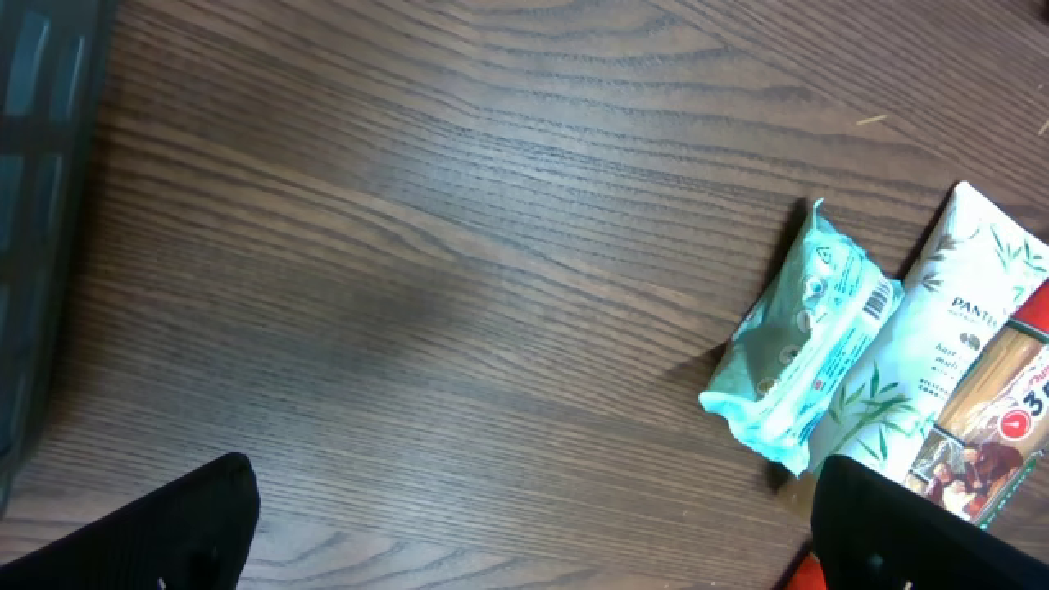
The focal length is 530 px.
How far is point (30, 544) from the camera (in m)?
0.233
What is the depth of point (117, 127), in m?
0.205
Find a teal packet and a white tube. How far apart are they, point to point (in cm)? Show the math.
Teal packet: pixel (812, 353), depth ≈ 26.1 cm
White tube: pixel (966, 312), depth ≈ 28.1 cm
Offset in the image plane ≈ 9.6 cm
Depth offset = 28.1 - 26.1 = 2.0 cm
Distance = √(offset in the image plane² + depth offset²) = √(9.6² + 2.0²) = 9.8 cm
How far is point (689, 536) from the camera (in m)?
0.315
